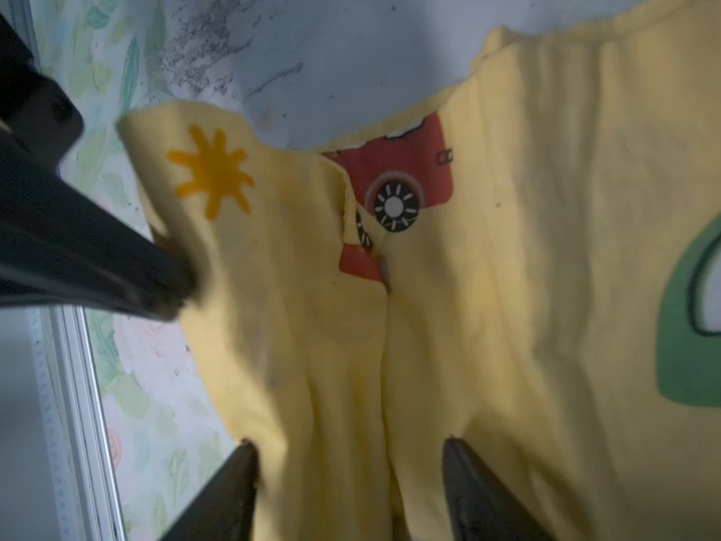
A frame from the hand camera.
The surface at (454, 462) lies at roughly 8.9 centimetres from the camera.
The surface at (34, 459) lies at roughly 31.7 centimetres from the camera.
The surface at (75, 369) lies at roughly 26.4 centimetres from the camera.
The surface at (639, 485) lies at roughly 8.7 centimetres from the camera.
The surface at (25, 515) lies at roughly 33.4 centimetres from the camera.
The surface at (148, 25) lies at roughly 20.5 centimetres from the camera.
